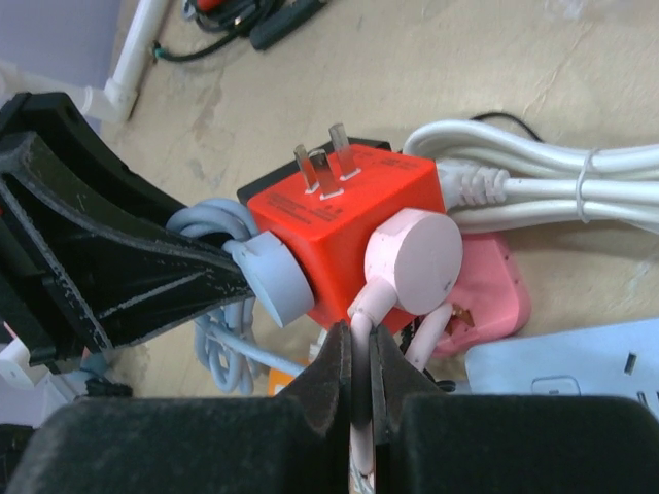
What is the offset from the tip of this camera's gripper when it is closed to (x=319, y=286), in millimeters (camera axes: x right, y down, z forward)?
(-15, -14, 17)

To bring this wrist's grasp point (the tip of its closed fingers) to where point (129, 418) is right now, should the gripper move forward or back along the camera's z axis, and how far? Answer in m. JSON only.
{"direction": "back", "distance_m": 0.113}

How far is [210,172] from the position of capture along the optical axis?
0.426 m

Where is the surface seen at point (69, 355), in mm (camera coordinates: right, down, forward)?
(-109, 46, 196)

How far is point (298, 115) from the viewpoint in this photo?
1.126 feet

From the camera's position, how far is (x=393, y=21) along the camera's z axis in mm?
285

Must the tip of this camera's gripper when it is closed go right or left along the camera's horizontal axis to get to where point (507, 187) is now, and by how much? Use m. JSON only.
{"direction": "right", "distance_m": 0.065}

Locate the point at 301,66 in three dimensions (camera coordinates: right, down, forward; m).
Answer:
(-0.021, -0.138, 0.346)

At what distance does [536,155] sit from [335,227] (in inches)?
3.72

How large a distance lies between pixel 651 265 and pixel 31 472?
0.687ft

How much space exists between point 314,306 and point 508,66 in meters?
0.161

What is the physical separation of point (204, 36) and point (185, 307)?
337 millimetres

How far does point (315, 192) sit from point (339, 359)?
8.5 centimetres

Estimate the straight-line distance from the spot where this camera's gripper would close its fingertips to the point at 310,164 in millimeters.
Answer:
71

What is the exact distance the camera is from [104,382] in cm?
53.0

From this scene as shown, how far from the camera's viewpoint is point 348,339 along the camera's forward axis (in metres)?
0.122

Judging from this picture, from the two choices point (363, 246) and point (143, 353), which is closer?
point (363, 246)

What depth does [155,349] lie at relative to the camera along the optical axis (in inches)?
18.66

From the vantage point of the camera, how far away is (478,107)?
23.7 centimetres

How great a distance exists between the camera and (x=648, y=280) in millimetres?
174

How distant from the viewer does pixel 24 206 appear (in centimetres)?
16.3

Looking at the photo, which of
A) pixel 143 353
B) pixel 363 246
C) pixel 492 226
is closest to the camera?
pixel 363 246

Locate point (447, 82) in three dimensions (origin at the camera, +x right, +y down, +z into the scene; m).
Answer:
(0.068, -0.094, 0.252)

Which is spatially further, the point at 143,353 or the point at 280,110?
the point at 143,353

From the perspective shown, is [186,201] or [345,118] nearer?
[345,118]

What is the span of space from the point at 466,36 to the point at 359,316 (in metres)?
0.189

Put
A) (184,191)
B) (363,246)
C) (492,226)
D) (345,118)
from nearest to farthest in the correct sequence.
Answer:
(363,246), (492,226), (345,118), (184,191)
